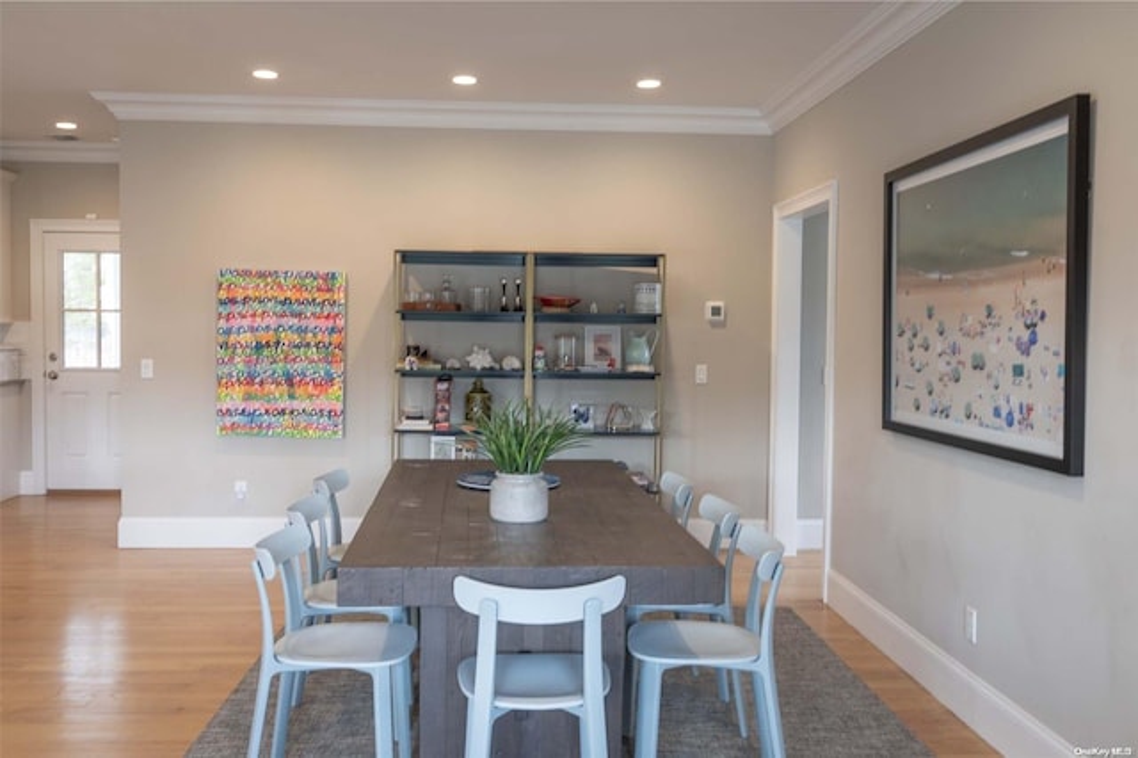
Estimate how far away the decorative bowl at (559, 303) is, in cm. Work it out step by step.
Edges: (536, 301), (579, 303)
Physical size ~ 25.2 cm
Size in pixels = sqrt((579 - 536)**2 + (303 - 301)**2) = 43 px
Focal length ~ 910 px
Distance = focal length * physical size / size in pixels = 910 * 25.2 / 43 = 533.3 cm
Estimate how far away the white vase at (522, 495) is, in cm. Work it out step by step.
Edges: (489, 498), (549, 498)
Physical size ~ 18.5 cm
Size in pixels = 549 - 489 = 60 px
Distance = focal length * physical size / size in pixels = 910 * 18.5 / 60 = 280.6 cm
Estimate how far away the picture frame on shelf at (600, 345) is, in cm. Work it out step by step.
Edges: (603, 325), (603, 370)
Physical size ~ 27.4 cm
Size in pixels = 370 - 325 = 45 px
Distance = focal length * physical size / size in pixels = 910 * 27.4 / 45 = 554.1 cm
